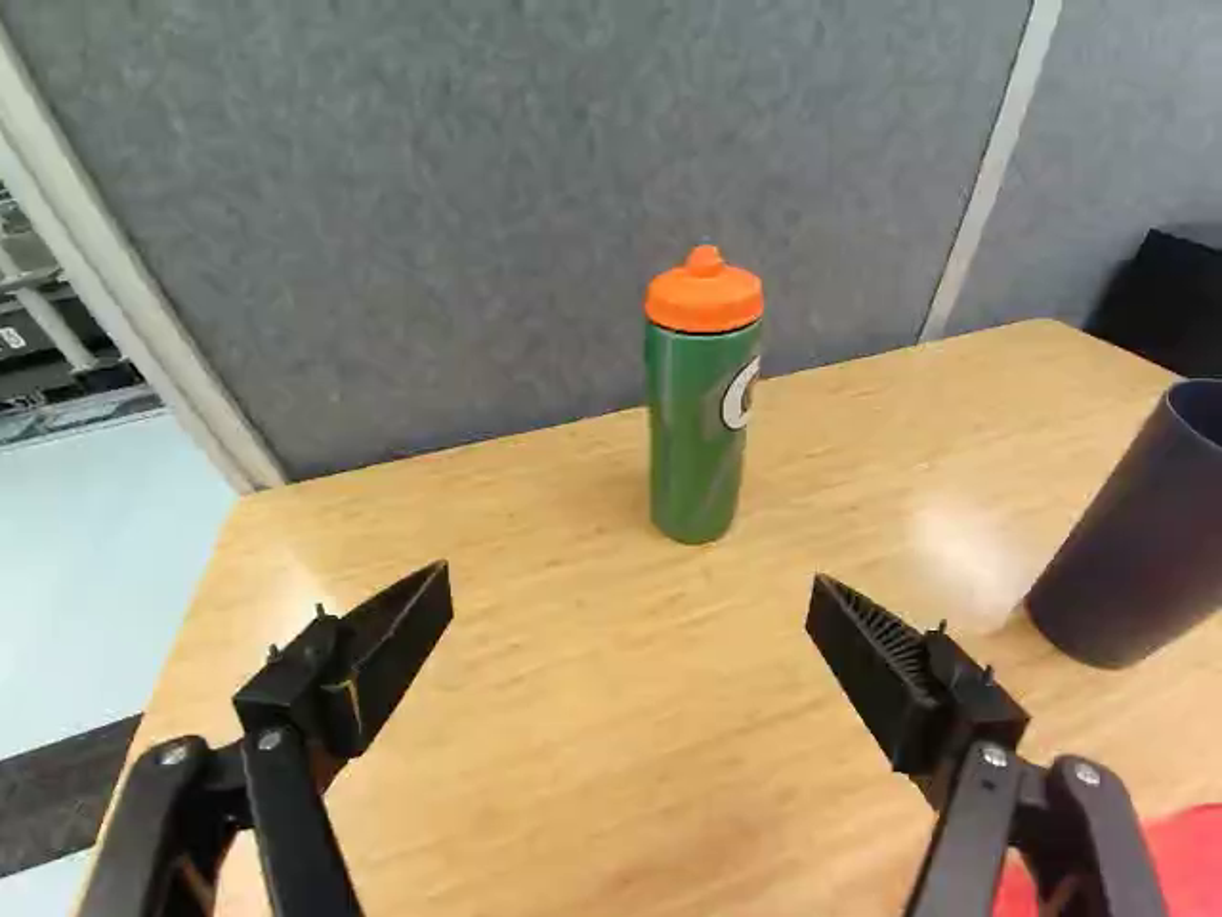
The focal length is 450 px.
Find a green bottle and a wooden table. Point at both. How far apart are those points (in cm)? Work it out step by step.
Green bottle: at (701, 405), depth ~ 28.6 cm
Wooden table: at (535, 765), depth ~ 26.3 cm
Gap across the image ~ 23.6 cm
Depth gap = 28.6 - 26.3 = 2.3 cm
Distance = sqrt(gap across the image**2 + depth gap**2) = sqrt(23.6**2 + 2.3**2) = 23.7 cm
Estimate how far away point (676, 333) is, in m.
0.26
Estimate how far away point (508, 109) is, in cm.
35.7
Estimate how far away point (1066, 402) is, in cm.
50.7
